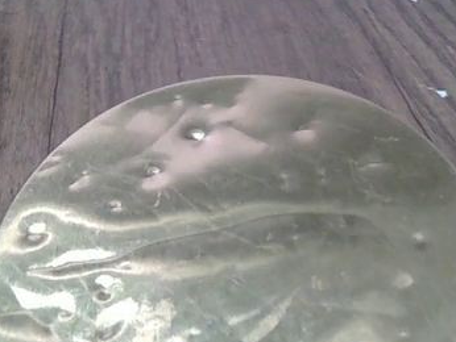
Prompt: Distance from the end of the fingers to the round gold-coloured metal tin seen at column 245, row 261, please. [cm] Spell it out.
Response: two centimetres

